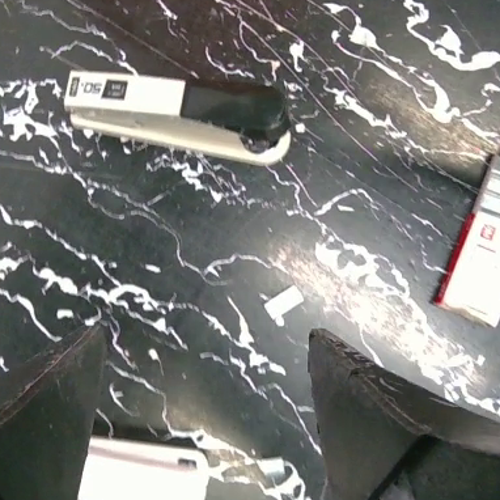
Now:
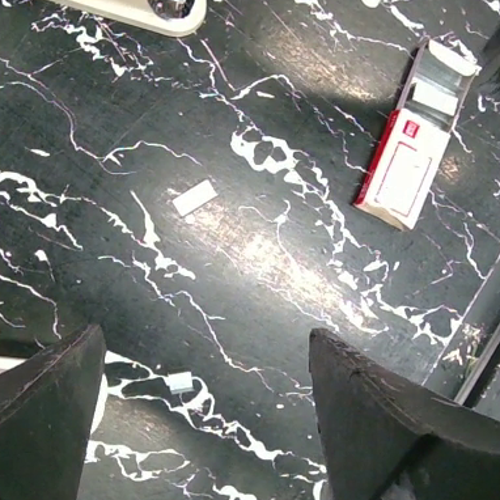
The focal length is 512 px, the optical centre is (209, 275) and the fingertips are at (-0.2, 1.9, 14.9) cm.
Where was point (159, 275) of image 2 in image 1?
[253, 371]
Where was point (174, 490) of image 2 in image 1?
out of view
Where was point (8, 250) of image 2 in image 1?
[127, 350]
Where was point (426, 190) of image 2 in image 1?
out of view
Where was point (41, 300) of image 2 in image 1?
[153, 393]
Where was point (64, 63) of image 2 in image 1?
[172, 194]
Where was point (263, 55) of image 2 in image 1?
[343, 174]
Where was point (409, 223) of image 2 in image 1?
[490, 319]
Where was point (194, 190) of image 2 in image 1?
[282, 295]
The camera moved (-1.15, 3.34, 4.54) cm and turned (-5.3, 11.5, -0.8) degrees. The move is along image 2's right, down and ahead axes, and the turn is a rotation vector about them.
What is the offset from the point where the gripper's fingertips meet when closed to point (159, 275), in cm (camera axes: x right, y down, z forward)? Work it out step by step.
Match in image 1: (253, 371)
Lens distortion: small
With the camera's turn undone = (253, 371) rotated by (5.3, -11.5, 0.8) degrees = (149, 323)
Disparity in y = 323 - 275 = 48 px
Pixels from centre = 323 - 275 = 48 px
Depth = (focal length * move down - pixels from centre * move ahead) / disparity = (512 * 3.34 - 48 * 4.54) / 48 = (1710.08 - 217.92) / 48 = 1492.16 / 48 = 31.1 cm
Right of the camera = (x - centre x) * depth / focal length = (159 - 209) * 31.1 / 512 = -3.0 cm
Down from the camera = (y - centre y) * depth / focal length = (275 - 275) * 31.1 / 512 = 0.0 cm
From the fingertips = (right, down, depth) - fingertips = (-3.0, 0.0, 31.1) - (-0.2, 1.9, 14.9) = (-2.8, -1.9, 16.2) cm
If I closed now, would that point be between the fingertips? no
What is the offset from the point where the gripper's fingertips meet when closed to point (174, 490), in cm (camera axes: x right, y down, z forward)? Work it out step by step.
Match in image 1: out of view, so can't triangulate
Depth ≈ 32.0 cm
Right of the camera = (x - centre x) * depth / focal length = (174 - 209) * 32.0 / 512 = -2.2 cm
Down from the camera = (y - centre y) * depth / focal length = (490 - 275) * 32.0 / 512 = 13.4 cm
From the fingertips = (right, down, depth) - fingertips = (-2.2, 13.4, 32.0) - (-0.2, 1.9, 14.9) = (-2.0, 11.5, 17.1) cm
If I closed now, would that point be between the fingertips? no
